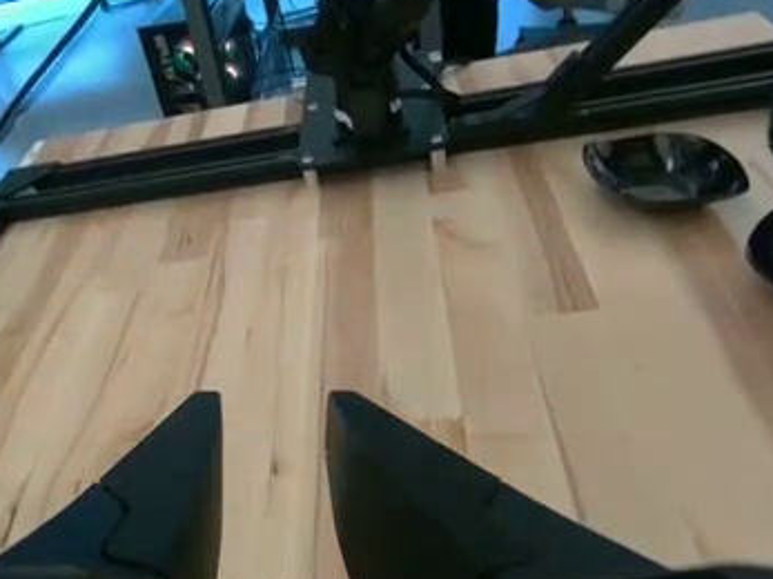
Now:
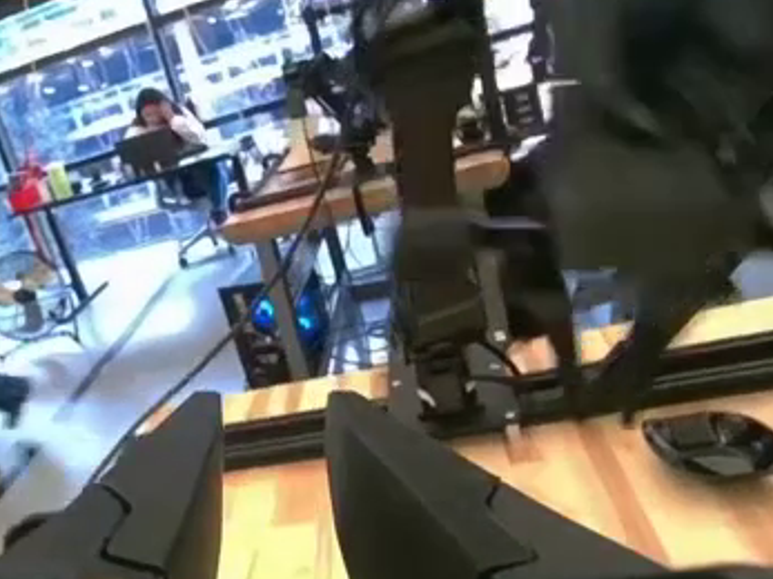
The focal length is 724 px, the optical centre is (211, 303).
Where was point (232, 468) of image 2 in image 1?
[121, 203]
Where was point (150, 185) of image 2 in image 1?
out of view
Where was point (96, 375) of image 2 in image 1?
[11, 127]
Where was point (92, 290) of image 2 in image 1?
[4, 35]
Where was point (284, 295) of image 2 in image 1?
[205, 29]
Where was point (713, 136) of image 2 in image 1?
moved
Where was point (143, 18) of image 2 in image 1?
out of view
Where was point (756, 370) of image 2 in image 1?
[718, 89]
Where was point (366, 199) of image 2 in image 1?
out of view
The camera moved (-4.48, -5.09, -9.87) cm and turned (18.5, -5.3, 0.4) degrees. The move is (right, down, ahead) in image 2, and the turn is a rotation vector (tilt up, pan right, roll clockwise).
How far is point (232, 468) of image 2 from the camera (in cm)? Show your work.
Match in image 1: (121, 203)
Lens distortion: small
With the camera's turn undone = (121, 203) rotated by (-18.5, 5.3, -0.4) degrees = (189, 439)
Parallax in x = 189 - 232 = -43 px
Pixels from centre = 189 - 211 = -22 px
Depth = (focal length * move right - pixels from centre * move ahead) / parallax = (724 * (-4.48) - (-22) * (-9.87)) / (-43) = (-3243.52 - 217.14) / (-43) = -3460.66 / (-43) = 80.5 cm
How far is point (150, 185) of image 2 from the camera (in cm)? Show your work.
Match in image 1: out of view, so can't triangulate
Depth by eye ~ 438.5 cm
